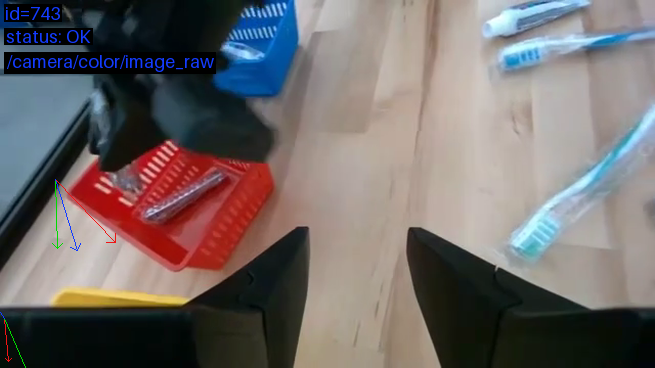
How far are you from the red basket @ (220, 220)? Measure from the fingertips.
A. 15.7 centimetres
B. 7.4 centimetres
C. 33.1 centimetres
A
